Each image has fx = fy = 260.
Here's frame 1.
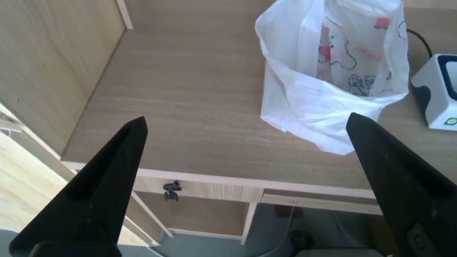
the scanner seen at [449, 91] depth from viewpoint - 39.5 cm
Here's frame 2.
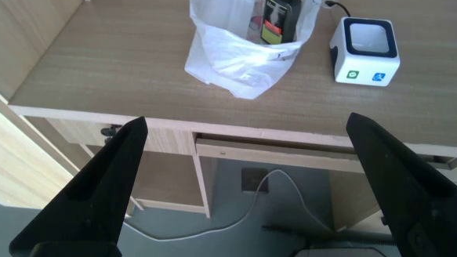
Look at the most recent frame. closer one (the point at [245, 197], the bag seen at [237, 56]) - The bag seen at [237, 56]
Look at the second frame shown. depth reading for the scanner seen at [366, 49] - 44.6 cm
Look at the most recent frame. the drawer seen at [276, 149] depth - 50.6 cm
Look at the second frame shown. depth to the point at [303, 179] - 110.8 cm
